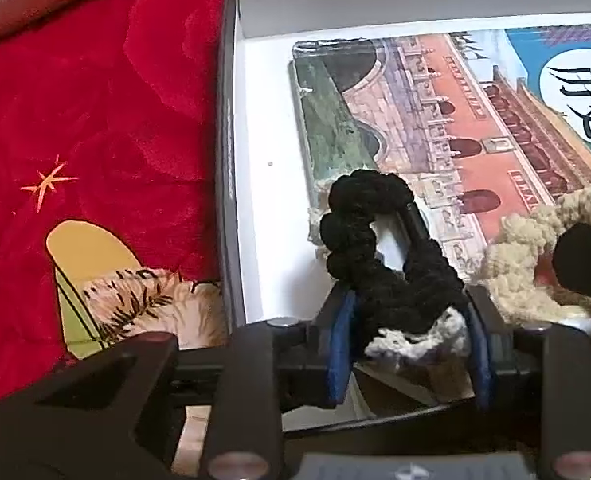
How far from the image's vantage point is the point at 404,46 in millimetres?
266

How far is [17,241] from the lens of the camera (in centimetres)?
21.9

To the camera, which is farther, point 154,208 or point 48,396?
point 154,208

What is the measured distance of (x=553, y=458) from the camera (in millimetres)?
62

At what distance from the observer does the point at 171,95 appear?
26.6 centimetres

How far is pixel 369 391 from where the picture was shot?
158mm

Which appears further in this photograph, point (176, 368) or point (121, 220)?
point (121, 220)

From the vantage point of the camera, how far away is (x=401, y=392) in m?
0.151

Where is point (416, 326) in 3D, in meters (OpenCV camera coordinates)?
(0.027, 0.020, 0.134)

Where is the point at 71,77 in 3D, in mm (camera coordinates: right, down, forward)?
(-118, -78, 282)

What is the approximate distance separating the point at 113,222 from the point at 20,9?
0.171 m

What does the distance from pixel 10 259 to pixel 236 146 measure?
0.101m

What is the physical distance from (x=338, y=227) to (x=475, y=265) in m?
0.063

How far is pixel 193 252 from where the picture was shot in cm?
21.4

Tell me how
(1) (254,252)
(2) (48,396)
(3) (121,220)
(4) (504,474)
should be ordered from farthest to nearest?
(3) (121,220) → (1) (254,252) → (2) (48,396) → (4) (504,474)

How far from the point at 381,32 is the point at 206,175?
0.114 meters

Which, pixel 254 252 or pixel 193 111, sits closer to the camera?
pixel 254 252

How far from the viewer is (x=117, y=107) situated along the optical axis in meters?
0.264

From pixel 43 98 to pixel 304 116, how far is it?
0.136 metres

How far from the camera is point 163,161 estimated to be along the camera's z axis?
0.792 ft

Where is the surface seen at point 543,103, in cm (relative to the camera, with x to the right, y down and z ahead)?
(10.9, -5.9, 24.1)

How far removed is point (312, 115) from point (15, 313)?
144 mm

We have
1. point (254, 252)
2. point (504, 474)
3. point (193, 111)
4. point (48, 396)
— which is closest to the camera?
point (504, 474)
